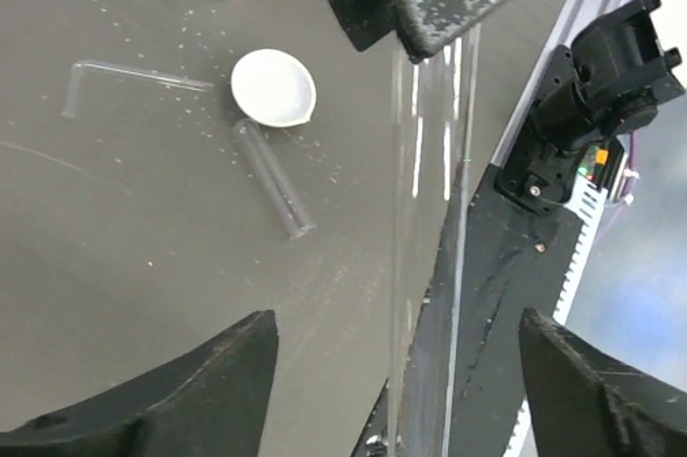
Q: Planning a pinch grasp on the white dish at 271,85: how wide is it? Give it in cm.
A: 6.4cm
